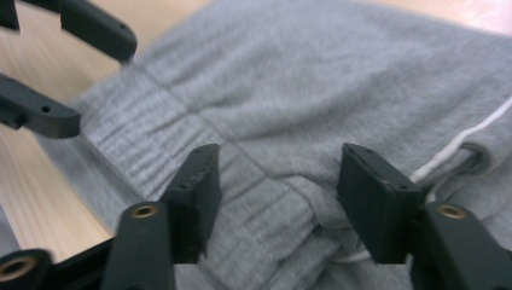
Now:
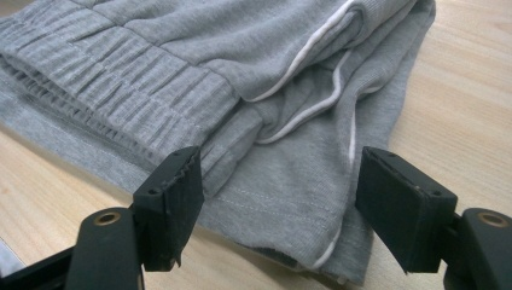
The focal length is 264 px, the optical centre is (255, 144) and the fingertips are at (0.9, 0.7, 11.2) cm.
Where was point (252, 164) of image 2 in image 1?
[322, 288]
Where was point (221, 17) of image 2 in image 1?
[304, 121]
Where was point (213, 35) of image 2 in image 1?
[294, 142]
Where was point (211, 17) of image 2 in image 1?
[294, 120]
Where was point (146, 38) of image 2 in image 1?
[221, 132]
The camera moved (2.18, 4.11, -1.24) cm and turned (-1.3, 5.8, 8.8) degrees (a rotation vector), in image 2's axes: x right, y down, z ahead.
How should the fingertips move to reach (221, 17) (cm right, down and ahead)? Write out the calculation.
Match in image 1: (304, 121)
Lens distortion: small
With the camera's turn undone = (304, 121) rotated by (1.3, -5.8, -8.8) degrees = (272, 110)
Parallax in y = 110 - 17 = 93 px
Pixels from centre = 110 - 144 = -34 px
Depth = (focal length * move down - pixels from centre * move ahead) / parallax = (264 * 4.11 - (-34) * (-1.24)) / 93 = (1085.04 - 42.16) / 93 = 1042.88 / 93 = 11.2 cm
Right of the camera = (x - centre x) * depth / focal length = (221 - 255) * 11.2 / 264 = -1.4 cm
Down from the camera = (y - centre y) * depth / focal length = (17 - 144) * 11.2 / 264 = -5.4 cm
Offset = (right, down, depth) - fingertips = (-1.4, -5.4, 11.2) - (0.9, 0.7, 11.2) = (-2.3, -6.1, 0.0) cm
Is that point where the fingertips would close? no
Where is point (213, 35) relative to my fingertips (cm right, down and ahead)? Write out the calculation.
Match in image 1: (294, 142)
Lens distortion: small
With the camera's turn undone = (294, 142) rotated by (1.3, -5.8, -8.8) degrees = (266, 132)
Parallax in y = 132 - 35 = 97 px
Pixels from centre = 132 - 144 = -12 px
Depth = (focal length * move down - pixels from centre * move ahead) / parallax = (264 * 4.11 - (-12) * (-1.24)) / 97 = (1085.04 - 14.88) / 97 = 1070.16 / 97 = 11.0 cm
Right of the camera = (x - centre x) * depth / focal length = (213 - 255) * 11.0 / 264 = -1.8 cm
Down from the camera = (y - centre y) * depth / focal length = (35 - 144) * 11.0 / 264 = -4.5 cm
Offset = (right, down, depth) - fingertips = (-1.8, -4.5, 11.0) - (0.9, 0.7, 11.2) = (-2.7, -5.2, -0.2) cm
Is that point where the fingertips would close? no
